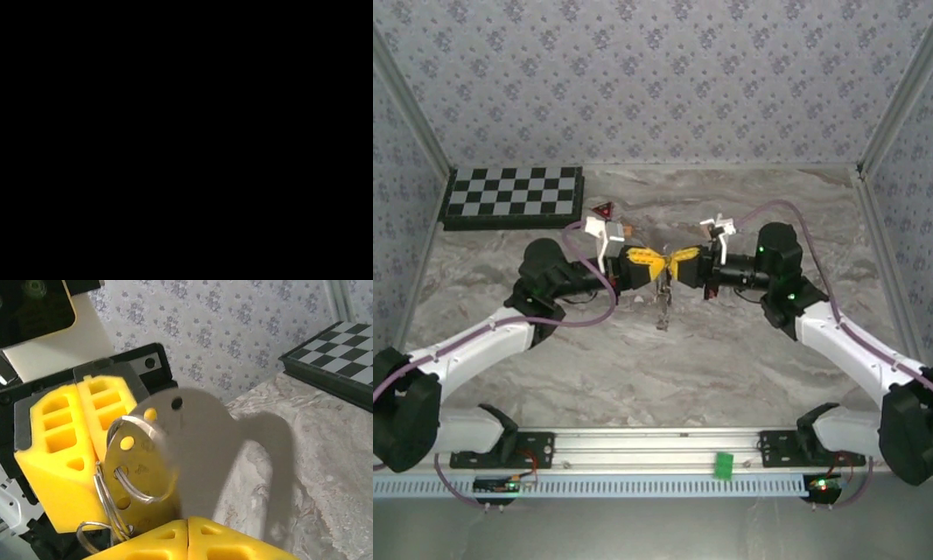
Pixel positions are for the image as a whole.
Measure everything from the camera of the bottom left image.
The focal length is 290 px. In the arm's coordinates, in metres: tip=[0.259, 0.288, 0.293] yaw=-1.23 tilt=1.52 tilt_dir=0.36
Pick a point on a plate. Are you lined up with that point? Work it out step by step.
Plate: pixel (191, 446)
Going straight down, the gripper lands at: (188, 532)
Gap right in the image ≈ 0.013 m
Gap up in the image ≈ 0.008 m
Image right, in the arm's axes = (cos(yaw), sin(yaw)) = (cos(-1.23), sin(-1.23)) = (0.334, -0.942)
Image up, in the arm's axes = (-sin(yaw), cos(yaw)) = (0.942, 0.334)
Move = gap right · image right + gap up · image up = 0.013 · (0.334, -0.942) + 0.008 · (0.942, 0.334) = (0.012, -0.010) m
New position = tip + move = (0.259, 0.288) + (0.012, -0.010) = (0.271, 0.278) m
Length of the move = √(0.012² + (-0.010)²) = 0.016 m
Lined up (within 0.02 m)? 0.016 < 0.02, so yes
